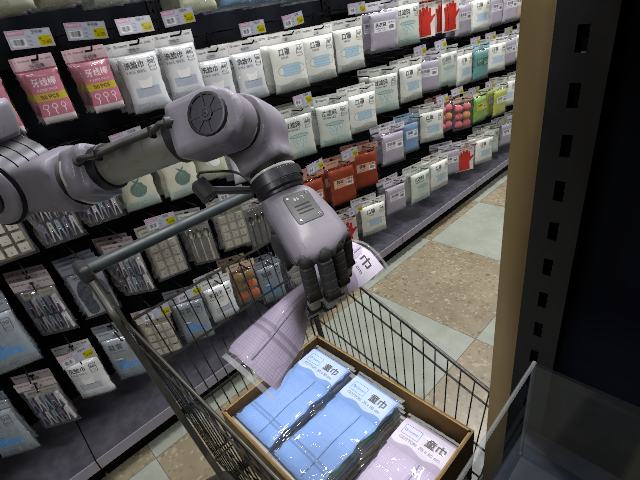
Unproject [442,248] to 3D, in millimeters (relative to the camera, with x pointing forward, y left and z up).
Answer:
(2331, -709, -49)

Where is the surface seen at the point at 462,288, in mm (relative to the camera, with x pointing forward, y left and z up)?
(1997, -706, -240)

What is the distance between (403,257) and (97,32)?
177.0cm

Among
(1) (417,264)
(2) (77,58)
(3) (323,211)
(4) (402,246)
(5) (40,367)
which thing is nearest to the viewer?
(3) (323,211)

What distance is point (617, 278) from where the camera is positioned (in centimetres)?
27.4

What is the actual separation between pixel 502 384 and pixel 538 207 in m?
0.210

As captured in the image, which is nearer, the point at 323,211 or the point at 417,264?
the point at 323,211

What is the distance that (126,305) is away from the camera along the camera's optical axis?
164.7cm

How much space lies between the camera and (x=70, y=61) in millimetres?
1112

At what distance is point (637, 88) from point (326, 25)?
1.647m

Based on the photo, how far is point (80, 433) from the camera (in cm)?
143.6

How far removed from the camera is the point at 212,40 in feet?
5.174

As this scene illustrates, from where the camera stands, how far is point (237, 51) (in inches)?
55.57

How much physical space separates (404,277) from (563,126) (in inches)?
76.63

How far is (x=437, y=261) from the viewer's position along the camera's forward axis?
2.228m

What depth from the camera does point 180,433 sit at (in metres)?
1.519

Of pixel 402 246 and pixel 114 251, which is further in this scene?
pixel 402 246

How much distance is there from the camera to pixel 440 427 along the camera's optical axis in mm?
820

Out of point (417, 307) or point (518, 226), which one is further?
point (417, 307)

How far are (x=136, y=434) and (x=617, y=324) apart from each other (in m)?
1.537

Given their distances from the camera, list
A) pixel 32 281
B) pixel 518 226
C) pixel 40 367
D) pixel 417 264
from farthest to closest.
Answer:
1. pixel 417 264
2. pixel 40 367
3. pixel 32 281
4. pixel 518 226

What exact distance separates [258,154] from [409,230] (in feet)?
6.404

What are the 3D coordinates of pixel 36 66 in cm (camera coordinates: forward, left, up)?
(103.3, 72.7, 44.5)
